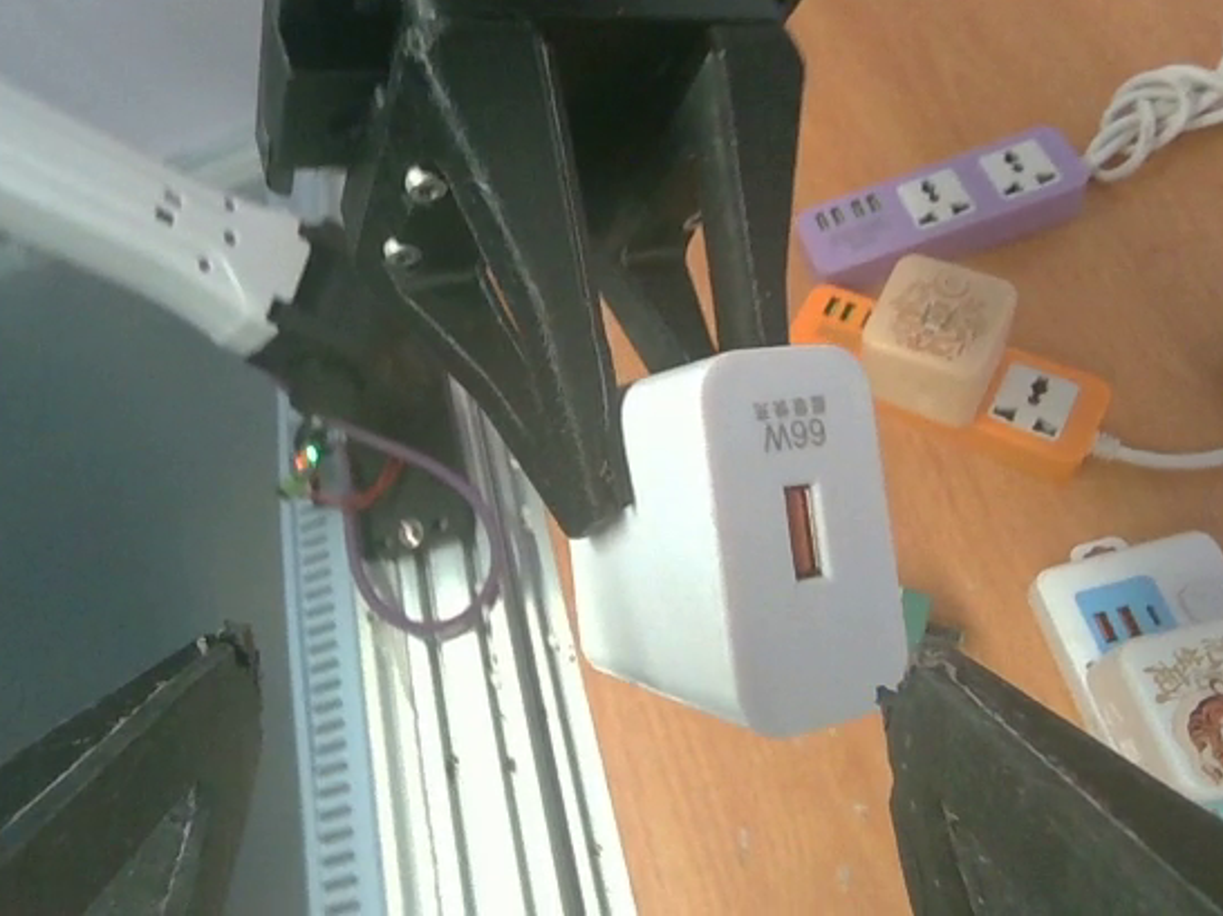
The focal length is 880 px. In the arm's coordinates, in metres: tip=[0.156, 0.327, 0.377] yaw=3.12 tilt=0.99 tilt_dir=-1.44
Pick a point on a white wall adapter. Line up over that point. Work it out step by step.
White wall adapter: pixel (738, 592)
Spot straight below the gripper: (759, 828)
Gap right in the picture ≈ 0.018 m, ignoring height (the point only appears left of the landing spot because of the viewpoint)
Gap up in the picture ≈ 0.014 m
Picture right, in the arm's axes = (cos(yaw), sin(yaw)) = (cos(3.12), sin(3.12)) = (-1.000, 0.022)
Picture up, in the arm's axes = (-sin(yaw), cos(yaw)) = (-0.022, -1.000)
Move = gap right × picture right + gap up × picture up = 0.018 × (-1.000, 0.022) + 0.014 × (-0.022, -1.000) = (-0.018, -0.014) m
Target = tip + move = (0.156, 0.327) + (-0.018, -0.014) = (0.138, 0.313) m
Distance to move = √((-0.018)² + (-0.014)²) = 0.023 m
Lined up before the move (within 0.02 m)? 0.023 ≥ 0.02, so no
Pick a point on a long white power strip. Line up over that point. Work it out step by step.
Long white power strip: pixel (1174, 668)
Spot straight below the gripper: (759, 828)
Gap right in the picture ≈ 0.159 m
Gap up in the picture ≈ 0.047 m
Picture right, in the arm's axes = (cos(yaw), sin(yaw)) = (cos(3.12), sin(3.12)) = (-1.000, 0.022)
Picture up, in the arm's axes = (-sin(yaw), cos(yaw)) = (-0.022, -1.000)
Move = gap right × picture right + gap up × picture up = 0.159 × (-1.000, 0.022) + 0.047 × (-0.022, -1.000) = (-0.160, -0.044) m
Target = tip + move = (0.156, 0.327) + (-0.160, -0.044) = (-0.004, 0.283) m
Distance to move = √((-0.160)² + (-0.044)²) = 0.166 m
Lined up before the move (within 0.02 m)? 0.166 ≥ 0.02, so no
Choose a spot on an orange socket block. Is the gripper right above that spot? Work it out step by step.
Orange socket block: pixel (832, 316)
Spot straight below the gripper: (759, 828)
Gap right in the picture ≈ 0.066 m
Gap up in the picture ≈ 0.251 m
Picture right, in the arm's axes = (cos(yaw), sin(yaw)) = (cos(3.12), sin(3.12)) = (-1.000, 0.022)
Picture up, in the arm's axes = (-sin(yaw), cos(yaw)) = (-0.022, -1.000)
Move = gap right × picture right + gap up × picture up = 0.066 × (-1.000, 0.022) + 0.251 × (-0.022, -1.000) = (-0.072, -0.250) m
Target = tip + move = (0.156, 0.327) + (-0.072, -0.250) = (0.084, 0.077) m
Distance to move = √((-0.072)² + (-0.250)²) = 0.260 m
Lined up (within 0.02 m)? 0.260 ≥ 0.02, so no
